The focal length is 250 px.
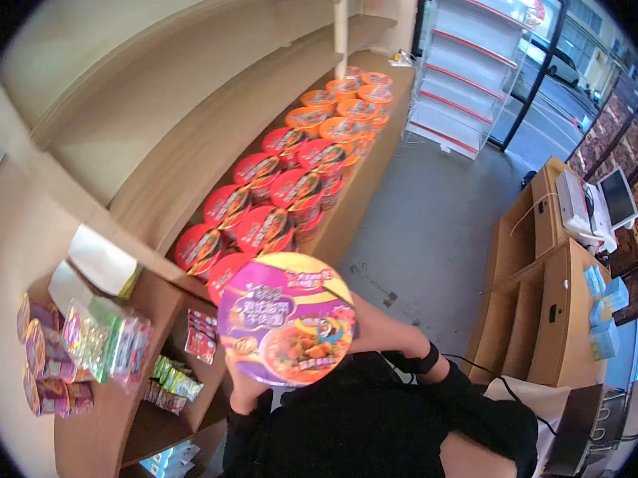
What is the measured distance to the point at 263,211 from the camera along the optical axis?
0.592 metres

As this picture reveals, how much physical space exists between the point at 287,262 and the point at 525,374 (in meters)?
1.003

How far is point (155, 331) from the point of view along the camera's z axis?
41.8 cm

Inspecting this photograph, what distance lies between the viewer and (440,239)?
5.275 ft

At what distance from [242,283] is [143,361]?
1.306 ft

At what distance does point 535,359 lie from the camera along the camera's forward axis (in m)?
0.555

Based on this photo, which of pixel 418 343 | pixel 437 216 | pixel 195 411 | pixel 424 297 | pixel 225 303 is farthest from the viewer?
pixel 437 216

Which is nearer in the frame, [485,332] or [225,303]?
[225,303]

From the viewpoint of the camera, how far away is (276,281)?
24.4 cm

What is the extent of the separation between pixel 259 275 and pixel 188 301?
0.338 m

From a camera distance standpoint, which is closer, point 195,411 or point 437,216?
point 195,411

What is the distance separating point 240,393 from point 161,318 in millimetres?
267

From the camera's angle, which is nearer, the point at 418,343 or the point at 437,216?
the point at 418,343

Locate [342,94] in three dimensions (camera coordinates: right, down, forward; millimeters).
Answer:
(89, -547, 811)

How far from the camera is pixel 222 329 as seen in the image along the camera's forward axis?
0.220 m

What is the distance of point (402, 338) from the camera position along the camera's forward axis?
32.7cm

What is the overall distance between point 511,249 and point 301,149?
4.103ft

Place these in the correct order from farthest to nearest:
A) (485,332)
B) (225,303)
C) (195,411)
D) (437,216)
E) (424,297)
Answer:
1. (437,216)
2. (424,297)
3. (485,332)
4. (195,411)
5. (225,303)

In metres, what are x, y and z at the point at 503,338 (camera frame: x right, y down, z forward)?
(0.927, 0.485, 0.889)

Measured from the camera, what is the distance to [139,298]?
1.439 ft

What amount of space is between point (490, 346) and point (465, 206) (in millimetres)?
1122

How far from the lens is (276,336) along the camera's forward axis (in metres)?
0.221

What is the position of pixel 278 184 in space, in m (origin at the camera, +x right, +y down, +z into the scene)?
(-0.106, -0.144, 0.624)
